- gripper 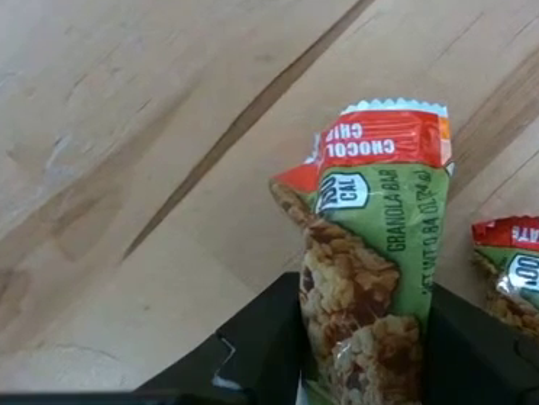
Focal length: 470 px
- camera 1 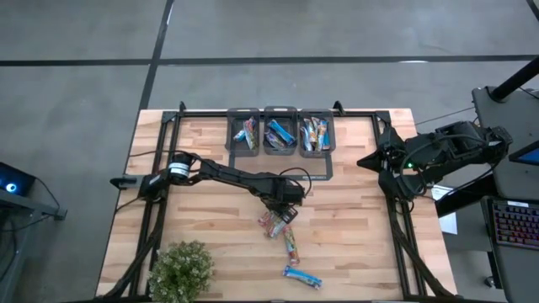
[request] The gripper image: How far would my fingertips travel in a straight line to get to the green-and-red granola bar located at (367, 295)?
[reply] 28mm
